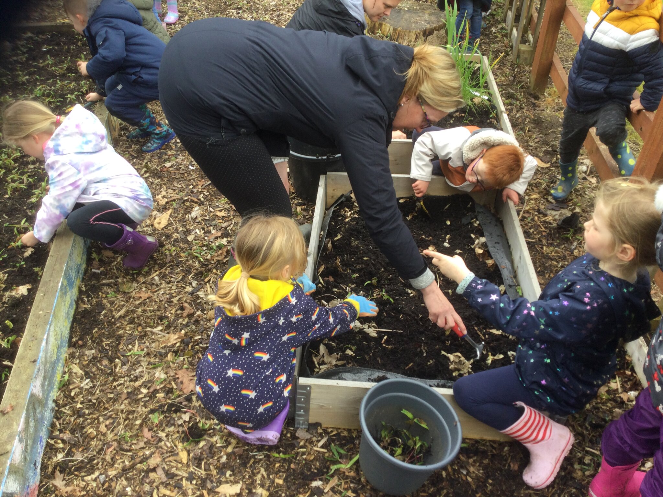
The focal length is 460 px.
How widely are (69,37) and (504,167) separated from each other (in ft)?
15.7

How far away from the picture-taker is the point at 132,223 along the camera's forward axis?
2.94 m

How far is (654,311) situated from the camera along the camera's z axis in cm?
168

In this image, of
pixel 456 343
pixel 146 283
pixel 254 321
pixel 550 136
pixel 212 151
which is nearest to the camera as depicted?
pixel 254 321

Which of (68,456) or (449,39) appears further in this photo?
(449,39)

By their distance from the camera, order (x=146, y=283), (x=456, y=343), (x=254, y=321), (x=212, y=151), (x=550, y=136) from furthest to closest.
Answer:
(x=550, y=136) → (x=146, y=283) → (x=456, y=343) → (x=212, y=151) → (x=254, y=321)

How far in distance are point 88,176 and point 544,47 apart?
13.0 feet

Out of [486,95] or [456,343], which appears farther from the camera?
[486,95]

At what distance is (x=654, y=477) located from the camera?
139 cm

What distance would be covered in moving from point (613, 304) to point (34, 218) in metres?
3.40

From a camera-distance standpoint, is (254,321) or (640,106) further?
(640,106)

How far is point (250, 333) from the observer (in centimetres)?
178

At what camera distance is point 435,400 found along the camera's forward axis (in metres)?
1.90

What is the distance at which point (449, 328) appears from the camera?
2.09 metres

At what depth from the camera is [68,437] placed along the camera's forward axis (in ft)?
7.19

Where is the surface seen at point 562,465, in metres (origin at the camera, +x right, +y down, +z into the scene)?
(1.04, 0.98, 2.09)

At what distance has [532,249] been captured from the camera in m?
3.12

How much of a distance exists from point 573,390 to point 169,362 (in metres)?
1.98

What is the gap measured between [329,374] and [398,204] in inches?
57.0

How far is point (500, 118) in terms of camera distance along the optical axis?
383cm

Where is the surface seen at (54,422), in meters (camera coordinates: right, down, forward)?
(-1.34, 0.84, 2.24)

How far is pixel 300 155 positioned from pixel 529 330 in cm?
202

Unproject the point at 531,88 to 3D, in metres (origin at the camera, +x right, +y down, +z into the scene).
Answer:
(1.98, -1.59, 4.59)
